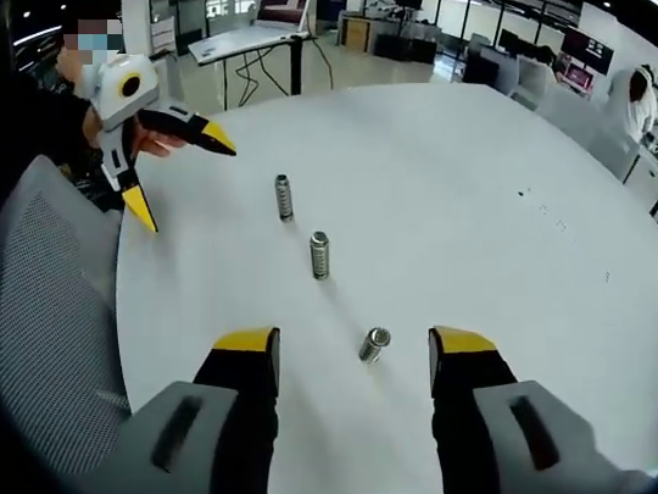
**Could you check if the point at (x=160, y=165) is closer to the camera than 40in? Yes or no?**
yes

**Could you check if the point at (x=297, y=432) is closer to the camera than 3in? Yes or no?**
no

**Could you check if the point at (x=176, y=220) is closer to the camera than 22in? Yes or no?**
yes

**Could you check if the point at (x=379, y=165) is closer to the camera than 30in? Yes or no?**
yes

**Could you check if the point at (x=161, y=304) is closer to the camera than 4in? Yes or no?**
no

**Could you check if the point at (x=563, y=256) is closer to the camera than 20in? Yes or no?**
yes

